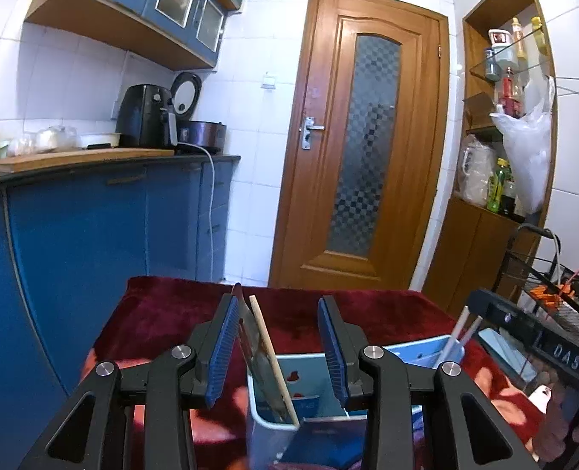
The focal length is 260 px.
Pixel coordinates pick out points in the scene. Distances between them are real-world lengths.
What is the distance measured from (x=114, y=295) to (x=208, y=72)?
1346 millimetres

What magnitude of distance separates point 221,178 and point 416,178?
1.065 meters

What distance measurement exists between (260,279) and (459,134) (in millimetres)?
1482

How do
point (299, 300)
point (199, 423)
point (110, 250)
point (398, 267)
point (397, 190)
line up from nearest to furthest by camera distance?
point (199, 423) < point (299, 300) < point (110, 250) < point (397, 190) < point (398, 267)

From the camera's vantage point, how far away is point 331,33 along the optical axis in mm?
1144

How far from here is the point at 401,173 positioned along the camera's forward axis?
1330 millimetres

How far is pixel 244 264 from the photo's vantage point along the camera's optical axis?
1629 millimetres

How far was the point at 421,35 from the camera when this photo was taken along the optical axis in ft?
3.487

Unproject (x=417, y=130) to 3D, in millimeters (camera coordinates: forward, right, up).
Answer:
(1248, 712, 576)

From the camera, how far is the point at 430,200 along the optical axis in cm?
134.3

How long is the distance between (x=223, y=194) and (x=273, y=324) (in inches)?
44.51

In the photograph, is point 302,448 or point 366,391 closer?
point 366,391

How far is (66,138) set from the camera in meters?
0.600

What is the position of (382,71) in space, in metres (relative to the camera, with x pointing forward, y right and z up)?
(1.185, 0.521, 0.898)

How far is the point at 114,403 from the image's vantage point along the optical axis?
0.165ft

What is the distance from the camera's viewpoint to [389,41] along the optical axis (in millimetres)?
1118

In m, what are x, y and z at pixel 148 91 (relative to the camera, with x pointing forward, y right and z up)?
(0.833, -0.566, 0.581)

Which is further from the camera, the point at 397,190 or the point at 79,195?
the point at 397,190

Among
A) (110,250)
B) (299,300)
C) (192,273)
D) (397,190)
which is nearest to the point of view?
(299,300)

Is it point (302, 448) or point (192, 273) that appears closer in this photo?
point (302, 448)

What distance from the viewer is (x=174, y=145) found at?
3.140 feet

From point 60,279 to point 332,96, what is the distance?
55.34 inches

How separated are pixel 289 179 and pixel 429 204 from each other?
814 mm
